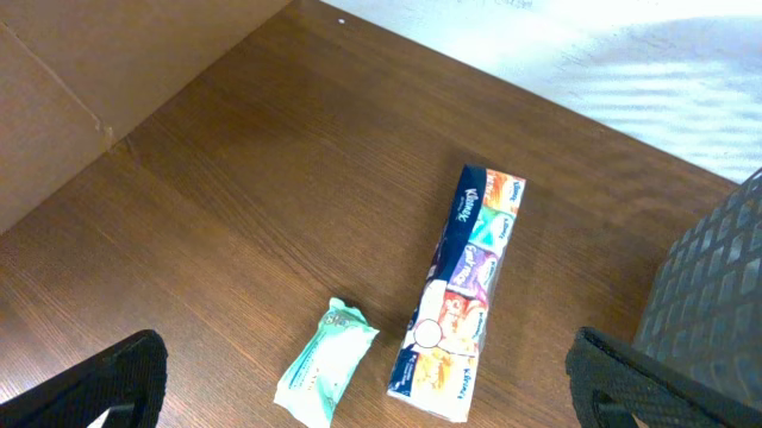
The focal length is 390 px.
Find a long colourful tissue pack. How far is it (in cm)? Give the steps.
Position in the image: (443, 345)
Opposite edges: (426, 284), (490, 300)
Apparent span = √((490 - 426)² + (300 - 284)²) = 66 px
Actual span ≈ 6.5 cm
Distance = focal length × actual span / apparent span = 390 × 6.5 / 66 = 38.4 cm
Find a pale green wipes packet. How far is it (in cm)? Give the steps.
Position in the image: (316, 378)
Opposite edges: (302, 352), (350, 376)
Apparent span = √((350 - 302)² + (376 - 352)²) = 54 px
Actual span ≈ 5.4 cm
Distance = focal length × actual span / apparent span = 390 × 5.4 / 54 = 39.0 cm
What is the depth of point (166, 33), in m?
0.542
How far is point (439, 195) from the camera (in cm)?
50.5
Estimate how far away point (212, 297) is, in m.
0.446
